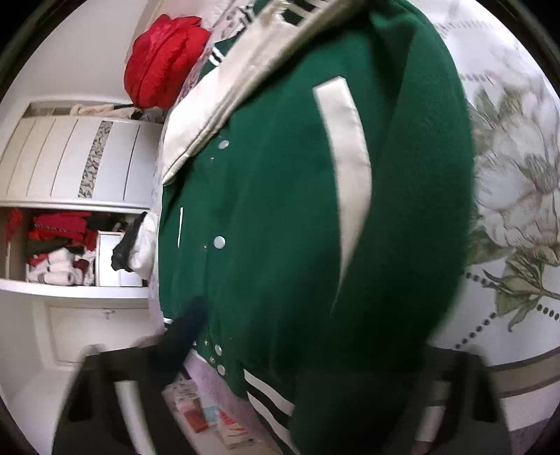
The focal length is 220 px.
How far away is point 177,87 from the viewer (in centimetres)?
84.1

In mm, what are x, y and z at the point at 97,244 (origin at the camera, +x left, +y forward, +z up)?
(1501, 1276, -69)

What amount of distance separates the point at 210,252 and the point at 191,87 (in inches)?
27.40

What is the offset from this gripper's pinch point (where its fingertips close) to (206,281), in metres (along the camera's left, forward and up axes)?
(0.097, 0.133, -0.023)

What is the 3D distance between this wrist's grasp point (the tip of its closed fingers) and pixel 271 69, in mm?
226

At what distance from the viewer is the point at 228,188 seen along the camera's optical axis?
0.237 m

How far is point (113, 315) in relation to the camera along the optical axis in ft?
6.556

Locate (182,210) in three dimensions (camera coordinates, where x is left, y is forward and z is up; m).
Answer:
(0.182, 0.366, 0.048)

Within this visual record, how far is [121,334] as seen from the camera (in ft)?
6.593

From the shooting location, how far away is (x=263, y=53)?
184 mm

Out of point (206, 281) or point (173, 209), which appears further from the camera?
point (173, 209)

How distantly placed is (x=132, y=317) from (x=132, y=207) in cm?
174.3

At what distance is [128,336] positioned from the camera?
2.069 meters

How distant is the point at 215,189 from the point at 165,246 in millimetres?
239

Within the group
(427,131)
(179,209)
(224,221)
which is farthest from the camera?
(179,209)

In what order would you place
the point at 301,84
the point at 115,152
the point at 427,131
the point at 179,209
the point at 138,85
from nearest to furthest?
1. the point at 427,131
2. the point at 301,84
3. the point at 179,209
4. the point at 138,85
5. the point at 115,152

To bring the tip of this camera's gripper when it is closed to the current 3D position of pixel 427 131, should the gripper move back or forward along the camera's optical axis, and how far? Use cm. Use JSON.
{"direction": "back", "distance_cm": 6.0}

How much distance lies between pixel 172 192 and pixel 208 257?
0.756 ft

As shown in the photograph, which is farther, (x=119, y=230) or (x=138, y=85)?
(x=119, y=230)

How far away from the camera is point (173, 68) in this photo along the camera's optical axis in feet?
2.282

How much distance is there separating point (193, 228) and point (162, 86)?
3.313 ft

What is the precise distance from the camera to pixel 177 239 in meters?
0.377

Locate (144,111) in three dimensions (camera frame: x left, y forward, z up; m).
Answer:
(1.298, 1.479, 1.180)

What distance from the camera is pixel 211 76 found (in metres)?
0.297

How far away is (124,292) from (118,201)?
0.736m

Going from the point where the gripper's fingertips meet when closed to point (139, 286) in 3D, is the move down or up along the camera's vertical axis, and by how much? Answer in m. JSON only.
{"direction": "down", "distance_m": 0.382}

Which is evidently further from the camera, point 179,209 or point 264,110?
point 179,209
